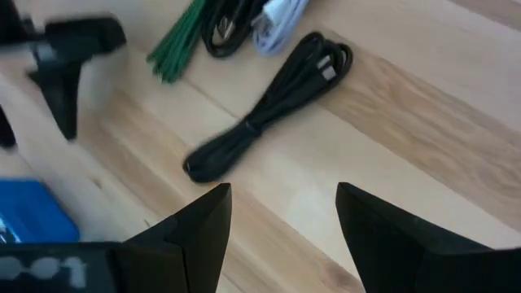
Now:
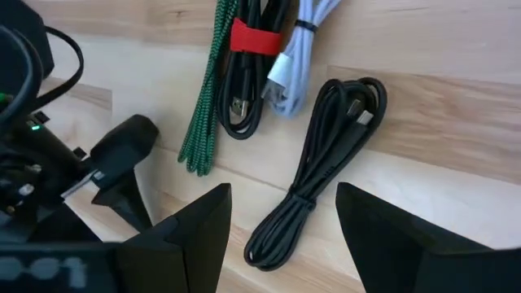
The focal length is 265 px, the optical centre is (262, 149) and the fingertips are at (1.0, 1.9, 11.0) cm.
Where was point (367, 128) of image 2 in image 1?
[327, 83]
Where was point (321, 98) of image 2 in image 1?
[301, 44]
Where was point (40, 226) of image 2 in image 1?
out of view
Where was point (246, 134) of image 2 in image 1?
[223, 54]
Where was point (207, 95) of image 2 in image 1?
[200, 5]
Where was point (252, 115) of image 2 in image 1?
[233, 41]
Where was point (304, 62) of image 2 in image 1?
[298, 9]
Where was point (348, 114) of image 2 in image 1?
[318, 65]
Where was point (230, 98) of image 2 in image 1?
[220, 16]
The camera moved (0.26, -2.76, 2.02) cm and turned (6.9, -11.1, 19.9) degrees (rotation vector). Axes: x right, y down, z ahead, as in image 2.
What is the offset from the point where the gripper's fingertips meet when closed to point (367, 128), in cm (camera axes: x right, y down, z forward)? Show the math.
Same point in image 1: (327, 83)
Lens distortion: small
Corrected for the turn = (327, 83) rotated by (-6.9, 11.1, -19.9) degrees = (359, 85)
Disparity in y = 85 − 128 = -43 px
Pixels from centre = 85 − 149 = -64 px
Depth = (focal length × move down − pixels from centre × move ahead) / disparity = (265 × (-2.76) − (-64) × 2.02) / (-43) = (-731.4 − (-129.28)) / (-43) = -602.12 / (-43) = 14.0 cm
Right of the camera = (x − centre x) × depth / focal length = (367 − 262) × 14.0 / 265 = 5.5 cm
Down from the camera = (y − centre y) × depth / focal length = (128 − 149) × 14.0 / 265 = -1.1 cm
From the fingertips = (right, down, depth) − fingertips = (5.5, -1.1, 14.0) − (1.0, 1.9, 11.0) = (4.5, -3.0, 3.0) cm
Is that point where the fingertips would close? no
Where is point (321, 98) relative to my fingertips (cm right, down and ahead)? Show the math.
Same point in image 1: (301, 44)
Lens distortion: small
Corrected for the turn = (301, 44) rotated by (-6.9, 11.1, -19.9) degrees = (319, 60)
Disparity in y = 60 − 98 = -38 px
Pixels from centre = 60 − 149 = -89 px
Depth = (focal length × move down − pixels from centre × move ahead) / disparity = (265 × (-2.76) − (-89) × 2.02) / (-38) = (-731.4 − (-179.78)) / (-38) = -551.62 / (-38) = 14.5 cm
Right of the camera = (x − centre x) × depth / focal length = (321 − 262) × 14.5 / 265 = 3.2 cm
Down from the camera = (y − centre y) × depth / focal length = (98 − 149) × 14.5 / 265 = -2.8 cm
From the fingertips = (right, down, depth) − fingertips = (3.2, -2.8, 14.5) − (1.0, 1.9, 11.0) = (2.2, -4.7, 3.5) cm
Is that point where the fingertips would close? no
